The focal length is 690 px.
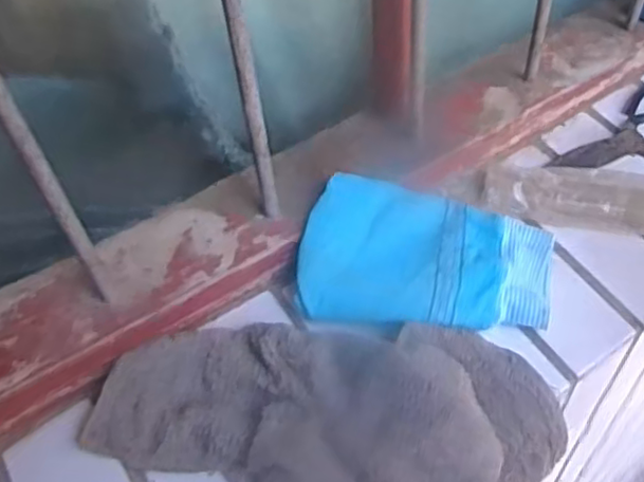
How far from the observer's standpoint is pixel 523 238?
20.64 inches

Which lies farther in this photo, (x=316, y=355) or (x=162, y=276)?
(x=162, y=276)

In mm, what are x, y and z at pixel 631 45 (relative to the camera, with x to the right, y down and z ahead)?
(295, -186, 613)

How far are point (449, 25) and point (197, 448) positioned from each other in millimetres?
414

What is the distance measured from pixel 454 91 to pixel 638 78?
196mm

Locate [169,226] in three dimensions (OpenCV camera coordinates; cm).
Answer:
(-10.9, -1.3, 53.2)

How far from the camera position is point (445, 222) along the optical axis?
529 millimetres

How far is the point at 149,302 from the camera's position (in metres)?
0.496

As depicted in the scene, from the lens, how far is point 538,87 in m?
0.598

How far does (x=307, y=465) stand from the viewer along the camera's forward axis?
0.425 metres

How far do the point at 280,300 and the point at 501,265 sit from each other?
0.165 meters

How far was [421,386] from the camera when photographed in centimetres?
41.0

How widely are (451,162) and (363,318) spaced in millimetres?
162

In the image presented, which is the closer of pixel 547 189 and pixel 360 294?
pixel 360 294

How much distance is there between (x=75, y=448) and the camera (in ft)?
1.572

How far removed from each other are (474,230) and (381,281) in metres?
0.087

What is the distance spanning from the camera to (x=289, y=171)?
561 mm

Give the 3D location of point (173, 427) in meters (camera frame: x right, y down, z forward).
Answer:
(-0.089, 0.114, 0.465)

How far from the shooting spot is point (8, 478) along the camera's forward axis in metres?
0.475

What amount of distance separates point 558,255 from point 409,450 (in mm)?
213
